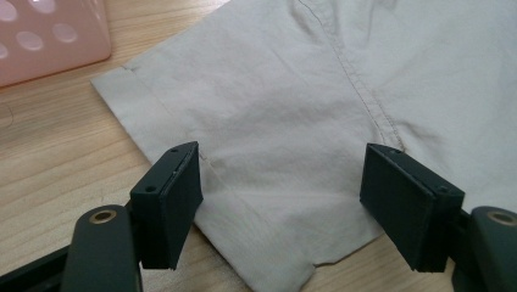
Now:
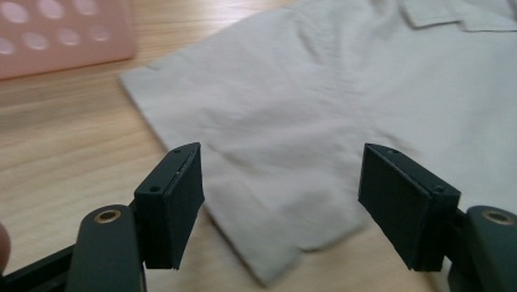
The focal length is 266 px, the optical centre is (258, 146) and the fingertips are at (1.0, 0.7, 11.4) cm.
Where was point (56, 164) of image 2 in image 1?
[30, 187]
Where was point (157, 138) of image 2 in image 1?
[139, 148]
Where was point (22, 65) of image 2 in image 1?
out of view
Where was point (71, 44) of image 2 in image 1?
[34, 49]
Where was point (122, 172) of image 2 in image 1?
[103, 190]
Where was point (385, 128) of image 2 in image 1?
[399, 113]
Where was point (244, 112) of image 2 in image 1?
[234, 108]
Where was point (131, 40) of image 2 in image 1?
[106, 39]
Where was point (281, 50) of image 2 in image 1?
[271, 32]
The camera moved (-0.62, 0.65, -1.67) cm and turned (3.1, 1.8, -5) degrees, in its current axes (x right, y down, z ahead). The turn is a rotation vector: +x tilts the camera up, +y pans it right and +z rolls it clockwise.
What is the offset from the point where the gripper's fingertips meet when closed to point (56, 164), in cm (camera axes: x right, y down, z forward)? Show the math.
Same point in image 1: (30, 187)
Lens distortion: small
Without the rotation = (30, 187) rotated by (-3.1, -1.8, 5) degrees = (10, 182)
Disparity in x = 10 - 56 = -46 px
Pixels from centre = 10 - 258 = -248 px
Depth = (focal length × move right - pixels from centre × move ahead) / disparity = (266 × (-0.62) - (-248) × (-1.67)) / (-46) = (-164.92 - 414.16) / (-46) = -579.08 / (-46) = 12.6 cm
Right of the camera = (x - centre x) × depth / focal length = (56 - 258) × 12.6 / 266 = -9.6 cm
Down from the camera = (y - centre y) × depth / focal length = (164 - 146) × 12.6 / 266 = 0.9 cm
Offset = (right, down, depth) - fingertips = (-9.6, 0.9, 12.6) - (1.0, 0.7, 11.4) = (-10.6, 0.2, 1.2) cm
If I closed now, would that point be between the fingertips? no
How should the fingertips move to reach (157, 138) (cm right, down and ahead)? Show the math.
Same point in image 1: (139, 148)
Lens distortion: small
Without the rotation = (139, 148) rotated by (-3.1, -1.8, 5) degrees = (128, 152)
Disparity in x = 128 - 157 = -29 px
Pixels from centre = 128 - 258 = -130 px
Depth = (focal length × move right - pixels from centre × move ahead) / disparity = (266 × (-0.62) - (-130) × (-1.67)) / (-29) = (-164.92 - 217.1) / (-29) = -382.02 / (-29) = 13.2 cm
Right of the camera = (x - centre x) × depth / focal length = (157 - 258) × 13.2 / 266 = -5.0 cm
Down from the camera = (y - centre y) × depth / focal length = (138 - 146) × 13.2 / 266 = -0.4 cm
Offset = (right, down, depth) - fingertips = (-5.0, -0.4, 13.2) - (1.0, 0.7, 11.4) = (-6.0, -1.1, 1.8) cm
If I closed now, would that point be between the fingertips? no
